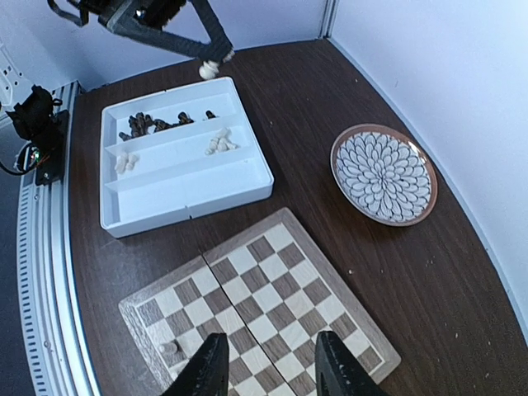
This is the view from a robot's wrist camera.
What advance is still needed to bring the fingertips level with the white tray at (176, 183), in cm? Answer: 35.5
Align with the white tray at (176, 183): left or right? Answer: left
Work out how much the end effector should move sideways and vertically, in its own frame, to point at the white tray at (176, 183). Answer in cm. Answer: left: 15.4 and down: 7.4
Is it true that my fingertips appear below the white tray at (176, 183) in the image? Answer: yes
